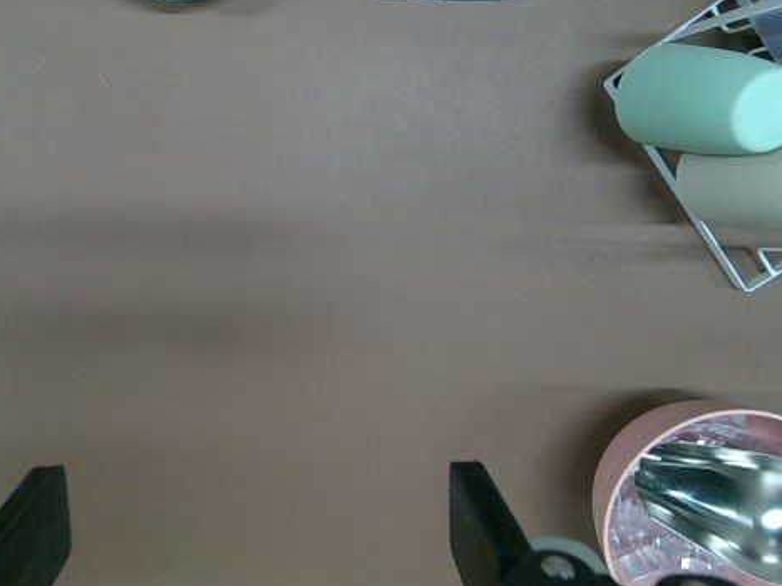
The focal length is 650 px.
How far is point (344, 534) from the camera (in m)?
0.61
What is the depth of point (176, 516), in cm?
60.7
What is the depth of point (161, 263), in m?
0.58
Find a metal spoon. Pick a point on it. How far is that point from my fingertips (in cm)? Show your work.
Where the fingertips would meet: pixel (261, 472), depth ≈ 16.4 cm
Metal spoon: pixel (759, 509), depth ≈ 51.6 cm
Ahead = object depth − fingertip depth = 51.6 − 16.4 = 35.2 cm
Right of the fingertips ≈ 37.7 cm
Down from the fingertips ≈ 16.0 cm
Total distance = √(ahead² + right² + down²) = √(35.2² + 37.7² + 16.0²) = 54.0 cm
